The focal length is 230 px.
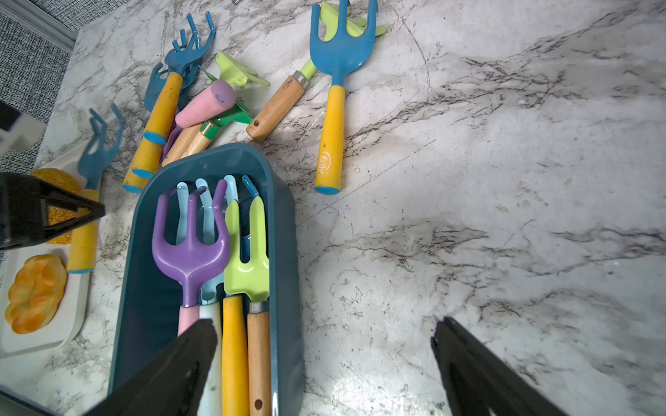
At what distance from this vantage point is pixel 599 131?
175 mm

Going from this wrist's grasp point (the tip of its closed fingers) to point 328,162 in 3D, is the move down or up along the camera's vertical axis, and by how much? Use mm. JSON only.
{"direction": "up", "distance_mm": 85}

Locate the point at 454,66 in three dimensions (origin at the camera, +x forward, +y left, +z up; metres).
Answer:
(0.226, -0.127, 0.123)

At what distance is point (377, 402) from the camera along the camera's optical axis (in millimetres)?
185

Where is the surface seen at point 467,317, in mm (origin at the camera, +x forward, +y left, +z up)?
(177, -109, -82)

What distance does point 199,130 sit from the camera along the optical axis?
0.297m

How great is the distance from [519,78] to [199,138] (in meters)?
0.343

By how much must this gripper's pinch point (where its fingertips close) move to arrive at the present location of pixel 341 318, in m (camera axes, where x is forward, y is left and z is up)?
(0.114, -0.015, -0.047)

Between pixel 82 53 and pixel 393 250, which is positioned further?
pixel 82 53

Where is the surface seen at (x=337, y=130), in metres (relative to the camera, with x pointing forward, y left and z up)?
(0.230, -0.013, 0.065)

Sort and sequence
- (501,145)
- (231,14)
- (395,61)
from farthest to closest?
1. (231,14)
2. (395,61)
3. (501,145)

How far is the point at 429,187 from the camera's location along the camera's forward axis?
20.9 centimetres

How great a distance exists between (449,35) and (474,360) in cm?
27.2

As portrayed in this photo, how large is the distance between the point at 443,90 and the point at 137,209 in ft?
1.069

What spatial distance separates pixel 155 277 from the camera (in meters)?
0.243

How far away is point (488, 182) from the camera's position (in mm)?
193

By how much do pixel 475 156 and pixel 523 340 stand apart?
0.437ft

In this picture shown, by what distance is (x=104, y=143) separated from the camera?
427 millimetres

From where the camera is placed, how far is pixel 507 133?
0.196 m

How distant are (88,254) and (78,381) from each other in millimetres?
157

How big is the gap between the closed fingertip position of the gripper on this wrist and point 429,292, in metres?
0.129

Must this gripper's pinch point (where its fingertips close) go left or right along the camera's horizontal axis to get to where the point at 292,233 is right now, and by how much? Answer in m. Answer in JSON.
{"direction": "left", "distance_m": 0.031}

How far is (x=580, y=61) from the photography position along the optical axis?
7.47 inches

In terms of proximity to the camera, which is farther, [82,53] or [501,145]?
[82,53]

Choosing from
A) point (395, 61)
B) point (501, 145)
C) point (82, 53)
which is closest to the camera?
point (501, 145)

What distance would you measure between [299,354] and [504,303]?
16.5cm

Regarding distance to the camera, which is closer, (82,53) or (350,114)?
(350,114)
